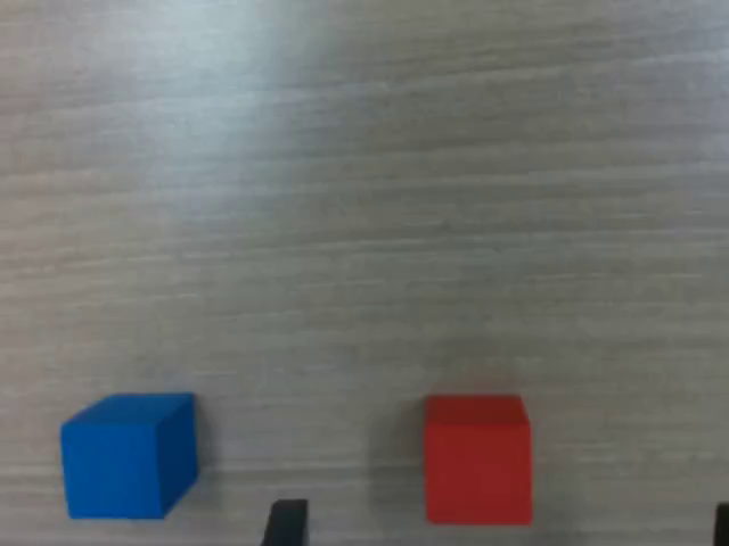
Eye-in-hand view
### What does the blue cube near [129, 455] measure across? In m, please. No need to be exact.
Approx. 0.04 m.

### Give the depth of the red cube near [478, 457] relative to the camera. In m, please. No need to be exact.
Approx. 0.17 m.

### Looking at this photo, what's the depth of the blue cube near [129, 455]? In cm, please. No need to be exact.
Approx. 17 cm.

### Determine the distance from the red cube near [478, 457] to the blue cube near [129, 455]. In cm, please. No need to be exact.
Approx. 9 cm.

